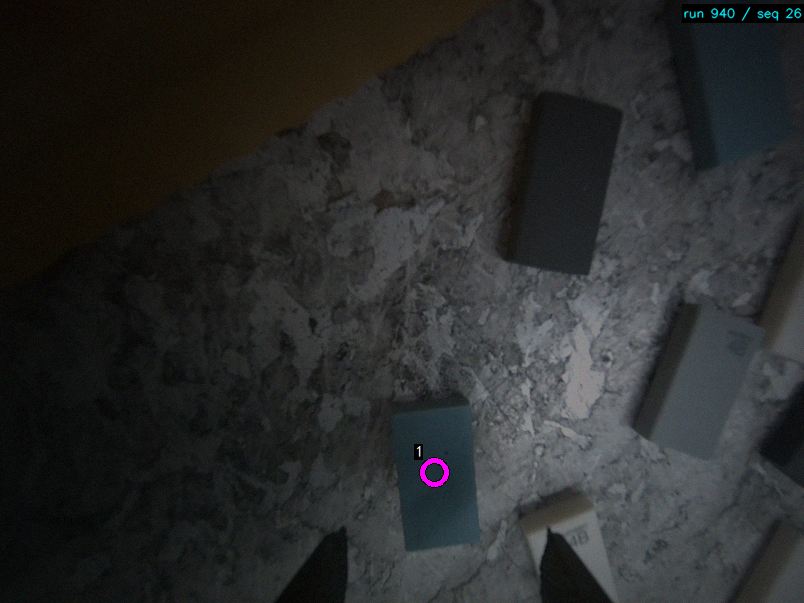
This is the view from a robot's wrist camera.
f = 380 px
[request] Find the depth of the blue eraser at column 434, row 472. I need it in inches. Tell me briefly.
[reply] It's 4.6 in away.
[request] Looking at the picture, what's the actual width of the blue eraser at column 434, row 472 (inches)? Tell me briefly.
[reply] It's about 0.9 in across.
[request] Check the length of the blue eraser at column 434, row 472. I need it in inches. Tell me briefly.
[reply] 1.8 in or so.
